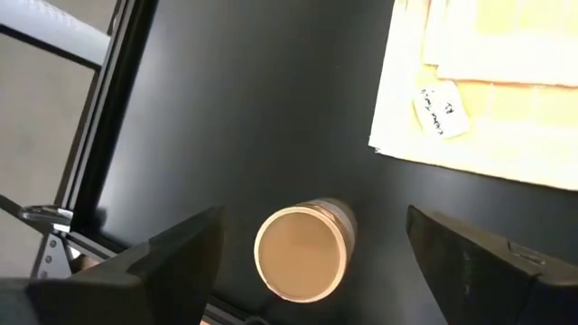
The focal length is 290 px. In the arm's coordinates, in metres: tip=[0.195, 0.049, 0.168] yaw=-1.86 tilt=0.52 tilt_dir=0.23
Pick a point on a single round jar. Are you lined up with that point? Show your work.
Single round jar: pixel (302, 250)
Spot straight below the gripper: (353, 202)
Error right in the picture ≈ -0.023 m
Error up in the picture ≈ -0.027 m
Picture right, in the arm's axes = (cos(yaw), sin(yaw)) = (cos(-1.86), sin(-1.86)) = (-0.285, -0.958)
Picture up, in the arm's axes = (-sin(yaw), cos(yaw)) = (0.958, -0.285)
Move = error right × picture right + error up × picture up = -0.023 × (-0.285, -0.958) + (-0.027) × (0.958, -0.285) = (-0.019, 0.030) m
New position = tip + move = (0.195, 0.049) + (-0.019, 0.030) = (0.176, 0.079) m
Length of the move = √((-0.019)² + 0.030²) = 0.036 m
Lined up (within 0.02 m)? 0.036 ≥ 0.02, so no
